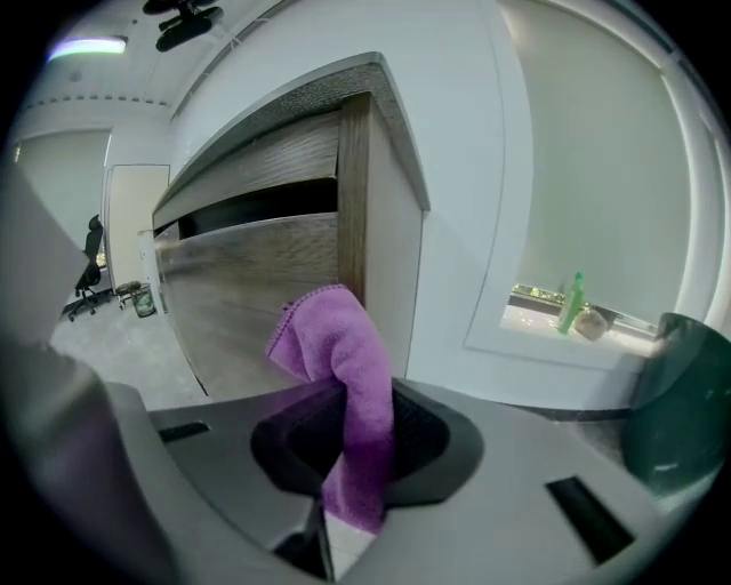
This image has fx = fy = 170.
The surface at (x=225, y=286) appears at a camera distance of 14.1 cm.
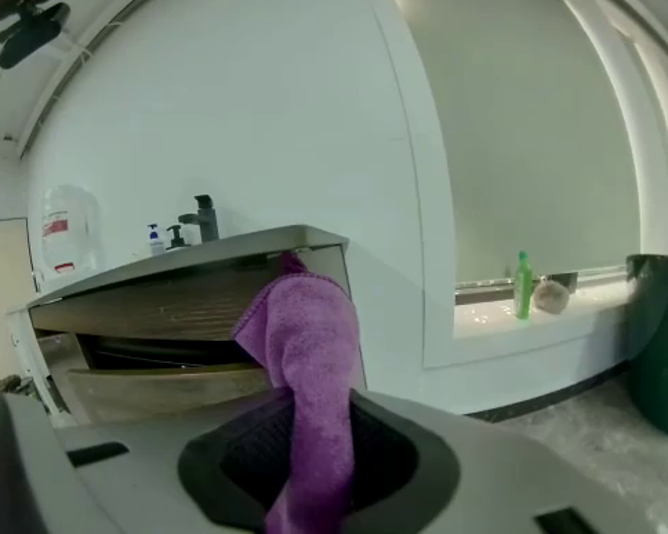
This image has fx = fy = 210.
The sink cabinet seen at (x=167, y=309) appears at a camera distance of 13.4 cm.
